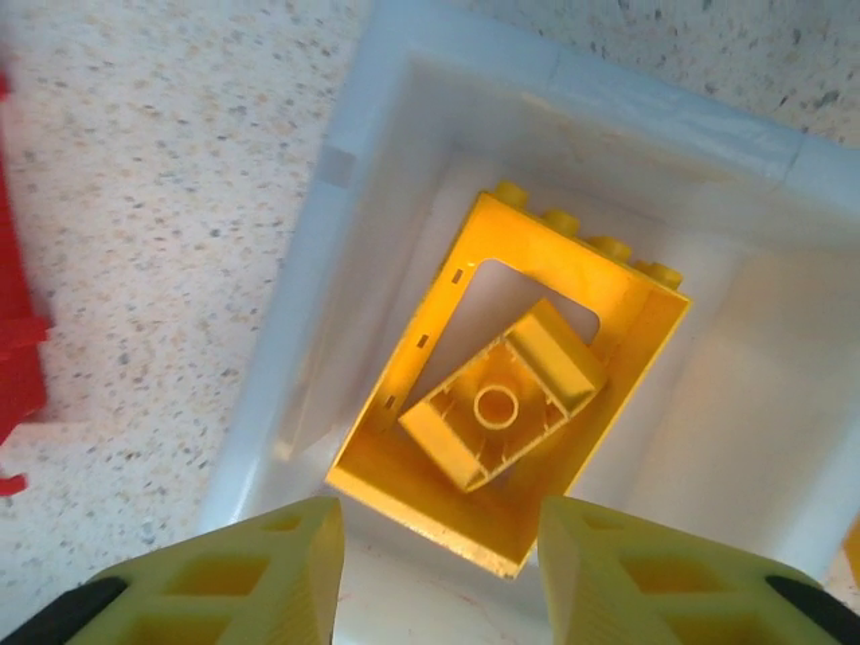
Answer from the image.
Q: How far is the white bin at pixel (444, 75) from the fingertips, broken down into sideways, up-down and forward-back? A rough figure will do.
A: Right 1 millimetre, then up 71 millimetres, then forward 44 millimetres
Q: Along the tool's pointing axis, how far past the tip is the small yellow brick at pixel (501, 405)? A rough figure will do.
A: 66 millimetres
Q: Left or right of the gripper: the small yellow brick at pixel (501, 405)?
A: Right
